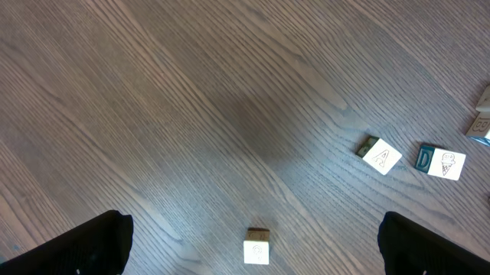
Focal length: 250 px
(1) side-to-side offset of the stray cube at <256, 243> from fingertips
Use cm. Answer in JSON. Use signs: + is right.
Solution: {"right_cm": 1.3}
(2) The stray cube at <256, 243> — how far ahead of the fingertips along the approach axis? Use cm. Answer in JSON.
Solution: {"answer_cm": 14.3}
